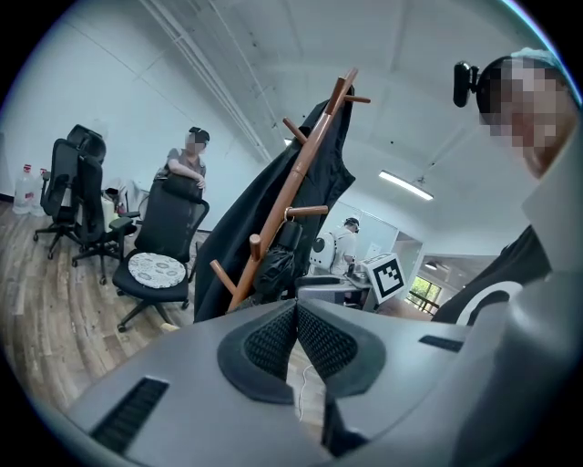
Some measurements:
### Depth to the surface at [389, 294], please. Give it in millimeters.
189 mm

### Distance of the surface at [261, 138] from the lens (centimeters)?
319.9 cm

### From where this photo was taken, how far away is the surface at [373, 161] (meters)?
3.086 m

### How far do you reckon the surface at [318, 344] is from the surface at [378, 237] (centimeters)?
401.9 cm

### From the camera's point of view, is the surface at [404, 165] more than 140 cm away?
yes

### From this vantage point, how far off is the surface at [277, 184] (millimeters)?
312 mm

